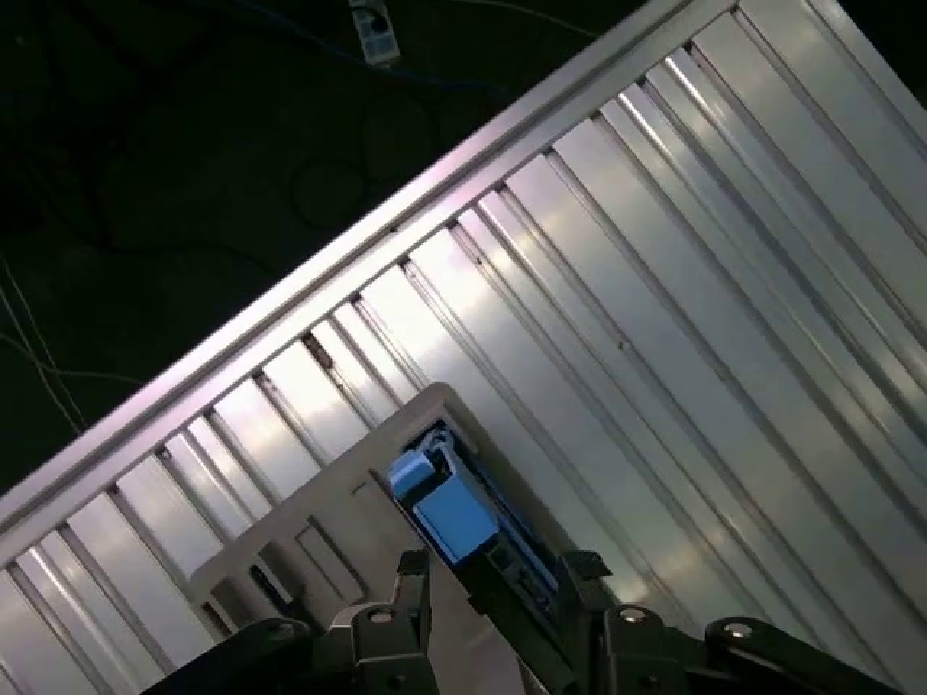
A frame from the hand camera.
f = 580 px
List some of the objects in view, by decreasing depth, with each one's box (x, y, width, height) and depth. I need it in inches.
1. white power strip: [348, 0, 52, 67], 47.6 in
2. blue and black connector: [390, 421, 182, 271], 8.4 in

